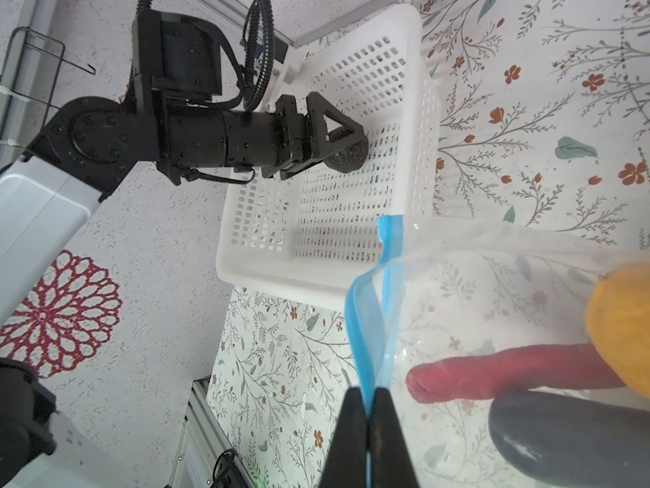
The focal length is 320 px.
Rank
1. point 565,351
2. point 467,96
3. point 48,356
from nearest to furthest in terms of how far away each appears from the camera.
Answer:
1. point 565,351
2. point 467,96
3. point 48,356

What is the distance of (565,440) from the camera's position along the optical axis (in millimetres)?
168

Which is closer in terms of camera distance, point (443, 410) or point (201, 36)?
point (443, 410)

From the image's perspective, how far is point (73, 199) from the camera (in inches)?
10.84

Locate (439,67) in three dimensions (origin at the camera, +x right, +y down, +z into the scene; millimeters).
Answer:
(138, -199, 356)

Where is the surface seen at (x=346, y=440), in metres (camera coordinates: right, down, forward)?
(0.006, 0.041, 0.075)

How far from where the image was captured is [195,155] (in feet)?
1.034

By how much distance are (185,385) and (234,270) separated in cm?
41.8

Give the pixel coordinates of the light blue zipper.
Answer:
[368,322]

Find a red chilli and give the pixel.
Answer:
(508, 371)

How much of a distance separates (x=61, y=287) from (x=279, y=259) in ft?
1.242

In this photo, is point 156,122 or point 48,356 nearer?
point 156,122

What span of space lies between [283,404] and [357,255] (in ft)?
0.799

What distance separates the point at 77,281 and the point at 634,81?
31.47 inches

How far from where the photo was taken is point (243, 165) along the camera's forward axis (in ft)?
1.146

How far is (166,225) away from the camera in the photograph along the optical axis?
0.686 m

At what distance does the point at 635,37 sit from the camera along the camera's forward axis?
207 millimetres

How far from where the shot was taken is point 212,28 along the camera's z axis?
0.282 metres

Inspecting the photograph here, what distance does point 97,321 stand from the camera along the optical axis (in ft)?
2.146
